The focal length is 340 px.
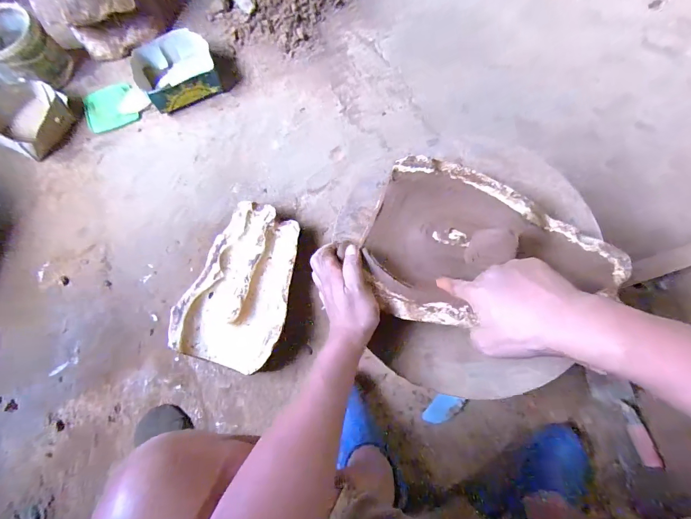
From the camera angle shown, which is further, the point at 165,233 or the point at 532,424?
the point at 165,233

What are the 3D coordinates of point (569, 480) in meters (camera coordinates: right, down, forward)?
(0.438, 0.431, 0.659)

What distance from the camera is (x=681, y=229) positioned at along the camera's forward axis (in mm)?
876

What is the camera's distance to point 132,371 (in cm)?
72.6

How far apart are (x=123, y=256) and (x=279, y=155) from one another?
1.513 ft

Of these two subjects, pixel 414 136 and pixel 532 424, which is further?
pixel 414 136

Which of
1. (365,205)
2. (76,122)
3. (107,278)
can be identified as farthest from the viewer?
(76,122)

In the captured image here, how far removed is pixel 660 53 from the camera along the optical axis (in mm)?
1003

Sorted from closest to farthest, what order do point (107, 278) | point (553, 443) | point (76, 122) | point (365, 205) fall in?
point (365, 205) < point (553, 443) < point (107, 278) < point (76, 122)

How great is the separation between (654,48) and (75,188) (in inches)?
66.20

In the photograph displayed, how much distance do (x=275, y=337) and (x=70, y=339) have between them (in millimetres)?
474

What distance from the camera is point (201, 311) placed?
72.6 centimetres

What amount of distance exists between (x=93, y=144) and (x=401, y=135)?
2.671 ft

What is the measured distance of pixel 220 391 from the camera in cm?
71.0

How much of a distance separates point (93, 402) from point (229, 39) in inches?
38.61

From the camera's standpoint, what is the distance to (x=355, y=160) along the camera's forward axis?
89.6 centimetres

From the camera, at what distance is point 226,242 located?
765 mm

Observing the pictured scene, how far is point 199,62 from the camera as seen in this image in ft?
2.879

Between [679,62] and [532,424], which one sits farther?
[679,62]

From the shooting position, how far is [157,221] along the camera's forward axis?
2.786 ft

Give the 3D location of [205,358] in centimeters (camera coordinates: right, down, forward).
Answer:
(-29.1, 20.5, 70.1)

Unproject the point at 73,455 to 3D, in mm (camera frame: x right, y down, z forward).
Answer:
(-538, 388, 667)

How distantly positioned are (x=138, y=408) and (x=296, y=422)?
551 mm
